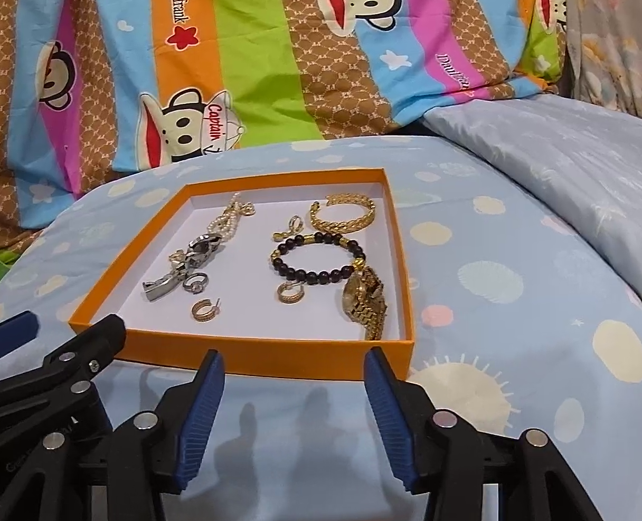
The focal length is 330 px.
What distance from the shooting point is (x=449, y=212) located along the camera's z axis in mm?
285

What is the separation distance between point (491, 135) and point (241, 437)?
44.7cm

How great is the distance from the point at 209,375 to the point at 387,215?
0.687 feet

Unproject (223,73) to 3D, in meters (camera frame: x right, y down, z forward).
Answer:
(-0.180, -0.365, 0.539)

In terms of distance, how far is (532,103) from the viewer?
1.960 ft

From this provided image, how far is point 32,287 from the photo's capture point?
0.253m

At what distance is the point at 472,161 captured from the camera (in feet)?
1.294

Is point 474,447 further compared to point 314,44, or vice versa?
point 314,44

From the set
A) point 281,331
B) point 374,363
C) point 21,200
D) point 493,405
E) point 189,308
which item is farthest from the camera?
point 21,200

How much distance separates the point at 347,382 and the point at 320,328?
0.040 m

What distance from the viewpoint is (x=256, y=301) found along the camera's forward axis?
211 mm

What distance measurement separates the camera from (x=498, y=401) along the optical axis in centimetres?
13.5

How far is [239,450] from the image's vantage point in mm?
130

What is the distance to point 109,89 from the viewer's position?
519 mm

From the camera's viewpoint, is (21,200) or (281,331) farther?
(21,200)

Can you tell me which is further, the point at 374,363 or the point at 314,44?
the point at 314,44

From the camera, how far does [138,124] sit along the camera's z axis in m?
0.530

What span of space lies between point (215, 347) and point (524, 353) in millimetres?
168

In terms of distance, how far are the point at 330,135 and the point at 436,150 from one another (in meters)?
0.205

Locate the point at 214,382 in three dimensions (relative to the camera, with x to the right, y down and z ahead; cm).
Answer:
(-3.5, 4.0, 9.9)

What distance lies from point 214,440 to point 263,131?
0.547 metres

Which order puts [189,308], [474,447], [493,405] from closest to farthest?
1. [474,447]
2. [493,405]
3. [189,308]

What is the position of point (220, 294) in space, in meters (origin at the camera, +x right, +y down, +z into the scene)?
(-0.070, 0.024, 0.220)
